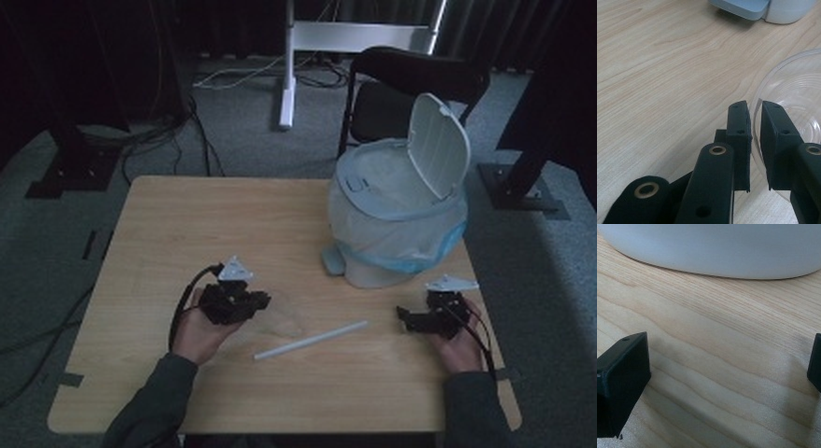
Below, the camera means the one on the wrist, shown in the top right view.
(1) Is the camera more than 200 millimeters away from the spot at pixel (768, 44)?
Solution: yes
(2) If I'm looking through this camera, how far away is the spot at pixel (698, 86)?
Solution: The depth is 202 millimeters.
(3) From where this photo was taken, how far away is the spot at pixel (742, 97)?
Solution: I'd say 198 millimeters.
(4) The spot at pixel (750, 214) to the spot at pixel (732, 162), how far?
Solution: Estimated: 104 millimeters.
(5) I want to know how far the spot at pixel (732, 162) is from the camera.
Solution: I'd estimate 67 millimeters.
